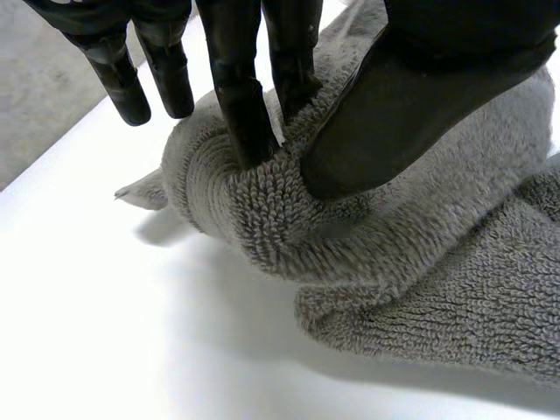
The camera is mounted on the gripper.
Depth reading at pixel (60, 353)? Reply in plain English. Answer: Depth: 300 mm.
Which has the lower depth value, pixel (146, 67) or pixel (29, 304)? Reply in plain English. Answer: I'd say pixel (29, 304).
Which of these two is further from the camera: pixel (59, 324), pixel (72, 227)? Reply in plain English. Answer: It would be pixel (72, 227).
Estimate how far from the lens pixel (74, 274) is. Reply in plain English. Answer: I'd estimate 363 mm.
